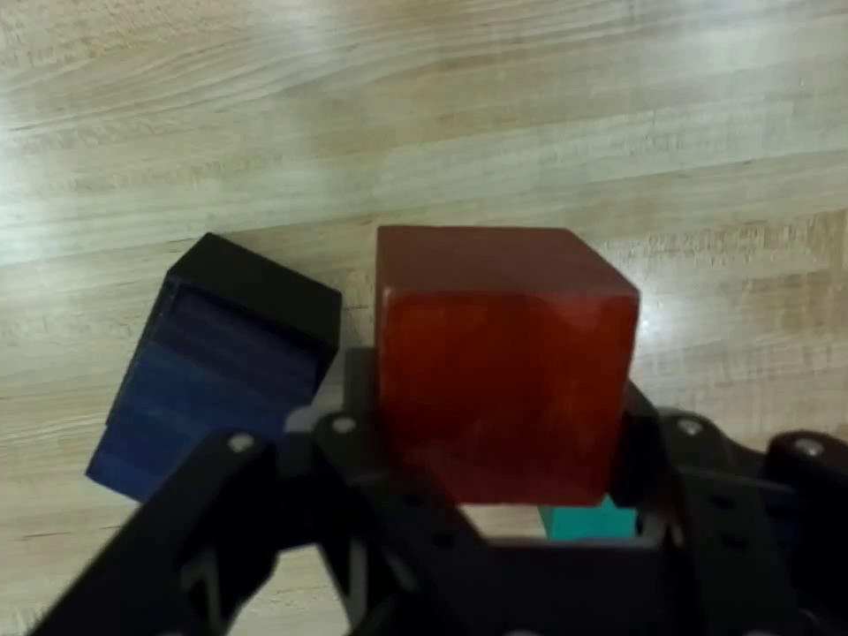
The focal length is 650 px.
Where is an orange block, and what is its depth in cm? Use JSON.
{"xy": [507, 310], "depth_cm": 12.2}
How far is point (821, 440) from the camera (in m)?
0.12
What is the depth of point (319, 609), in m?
0.35
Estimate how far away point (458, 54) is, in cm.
26.1
